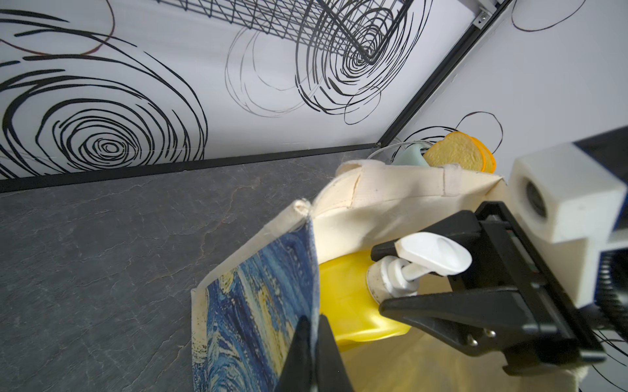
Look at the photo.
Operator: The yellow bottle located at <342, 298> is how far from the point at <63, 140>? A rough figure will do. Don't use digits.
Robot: forty-four centimetres
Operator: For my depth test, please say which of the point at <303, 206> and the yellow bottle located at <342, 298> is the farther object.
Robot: the yellow bottle located at <342, 298>
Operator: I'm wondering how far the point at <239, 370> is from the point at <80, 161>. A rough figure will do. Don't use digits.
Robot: forty-one centimetres
